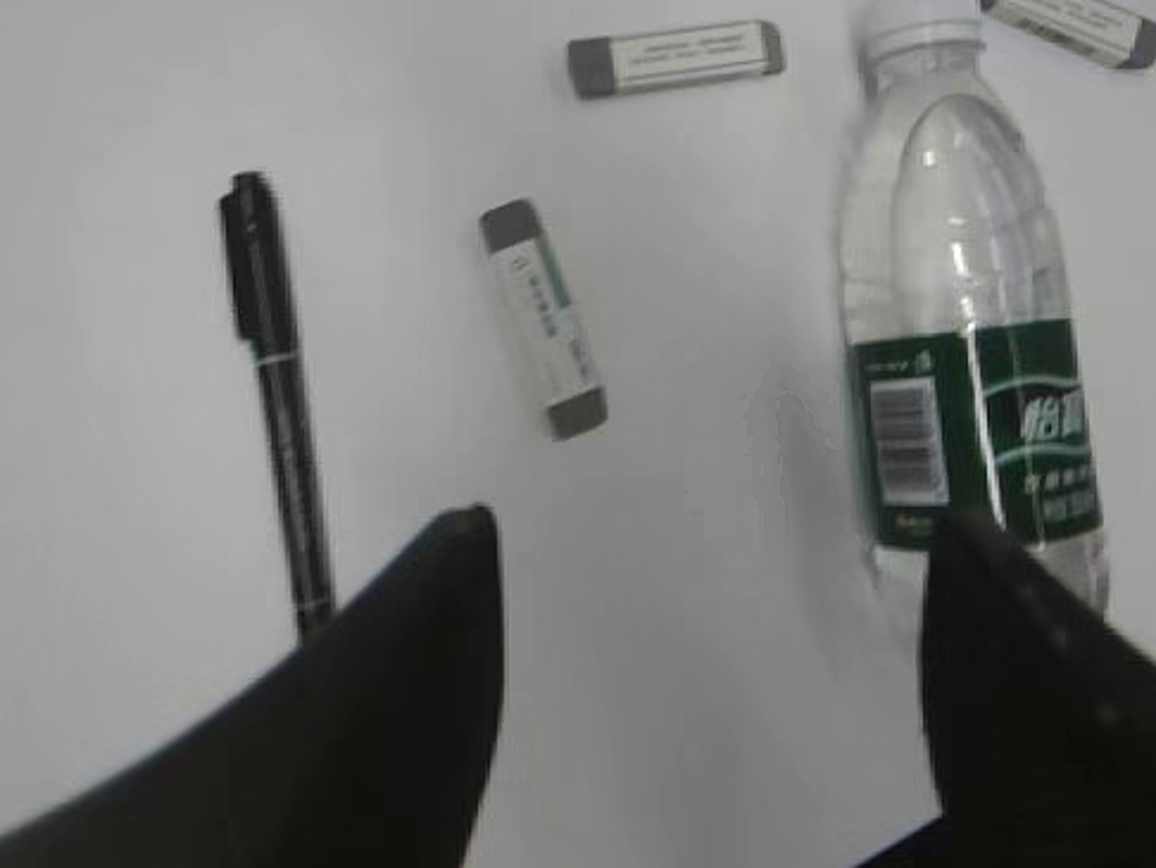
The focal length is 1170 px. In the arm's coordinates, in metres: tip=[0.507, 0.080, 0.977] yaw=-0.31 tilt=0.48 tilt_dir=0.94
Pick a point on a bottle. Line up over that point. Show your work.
Bottle: pixel (966, 412)
Spot straight below the gripper: (573, 471)
Offset right in the picture ~ 0.093 m
Offset up in the picture ~ 0.018 m
Picture right, in the arm's axes = (cos(yaw), sin(yaw)) = (cos(-0.31), sin(-0.31)) = (0.952, -0.305)
Picture up, in the arm's axes = (-sin(yaw), cos(yaw)) = (0.305, 0.952)
Move = offset right * picture right + offset up * picture up = 0.093 * (0.952, -0.305) + 0.018 * (0.305, 0.952) = (0.094, -0.011) m
Target = tip + move = (0.507, 0.080) + (0.094, -0.011) = (0.601, 0.069) m
Length of the move = sqrt(0.094**2 + (-0.011)**2) = 0.095 m
Lined up before moving (within 0.02 m)? 0.095 >= 0.02, so no
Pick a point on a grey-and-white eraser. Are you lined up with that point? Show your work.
Grey-and-white eraser: pixel (693, 55)
Spot straight below the gripper: (573, 471)
Offset right in the picture ~ 0.032 m
Offset up in the picture ~ 0.117 m
Picture right, in the arm's axes = (cos(yaw), sin(yaw)) = (cos(-0.31), sin(-0.31)) = (0.952, -0.305)
Picture up, in the arm's axes = (-sin(yaw), cos(yaw)) = (0.305, 0.952)
Move = offset right * picture right + offset up * picture up = 0.032 * (0.952, -0.305) + 0.117 * (0.305, 0.952) = (0.066, 0.102) m
Target = tip + move = (0.507, 0.080) + (0.066, 0.102) = (0.573, 0.182) m
Length of the move = sqrt(0.066**2 + 0.102**2) = 0.121 m
Lined up (within 0.02 m)? 0.121 >= 0.02, so no
